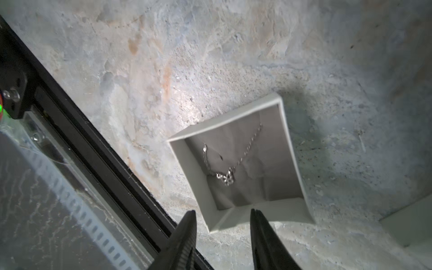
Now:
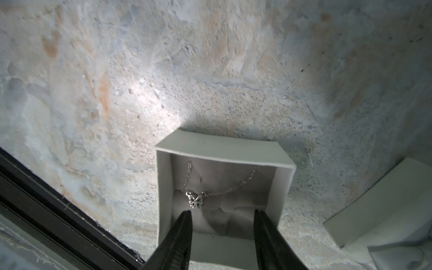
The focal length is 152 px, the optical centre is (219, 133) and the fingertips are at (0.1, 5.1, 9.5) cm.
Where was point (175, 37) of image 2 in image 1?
[227, 28]
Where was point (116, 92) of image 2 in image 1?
[176, 78]
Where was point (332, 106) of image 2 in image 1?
[389, 83]
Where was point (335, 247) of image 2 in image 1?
[396, 254]
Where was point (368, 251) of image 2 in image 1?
out of view
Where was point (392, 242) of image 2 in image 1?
out of view
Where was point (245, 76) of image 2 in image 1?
[289, 57]
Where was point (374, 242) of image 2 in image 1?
out of view
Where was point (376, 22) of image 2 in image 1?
out of view
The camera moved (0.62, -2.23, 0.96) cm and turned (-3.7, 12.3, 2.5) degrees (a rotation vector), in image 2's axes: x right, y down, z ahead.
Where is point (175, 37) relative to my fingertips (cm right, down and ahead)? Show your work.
Match in image 1: (227, 28)
Lens distortion: small, but non-square pixels can throw off triangulation
Estimated depth ≈ 9.4 cm
Right of the camera ≈ -2.7 cm
Down from the camera ≈ -5.6 cm
From the fingertips = (right, down, depth) - fingertips = (-2.7, -5.6, 9.4) - (0.1, 5.1, 9.5) = (-2.8, -10.7, -0.1) cm
Would closing now pinch that exact spot? no
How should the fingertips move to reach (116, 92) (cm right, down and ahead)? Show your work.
Match in image 1: (176, 78)
Lens distortion: small
Without the rotation = (176, 78) rotated by (3.7, -12.3, -2.5) degrees = (133, 64)
Disparity in y = 64 - 92 = -28 px
Pixels from centre = 64 - 133 = -69 px
Depth = (focal length × move down - pixels from centre × move ahead) / disparity = (152 × (-2.23) - (-69) × 0.96) / (-28) = (-338.96 - (-66.24)) / (-28) = -272.72 / (-28) = 9.7 cm
Right of the camera ≈ -6.7 cm
Down from the camera ≈ -2.5 cm
From the fingertips = (right, down, depth) - fingertips = (-6.7, -2.5, 9.7) - (0.1, 5.1, 9.5) = (-6.8, -7.6, 0.2) cm
Would closing now pinch that exact spot? no
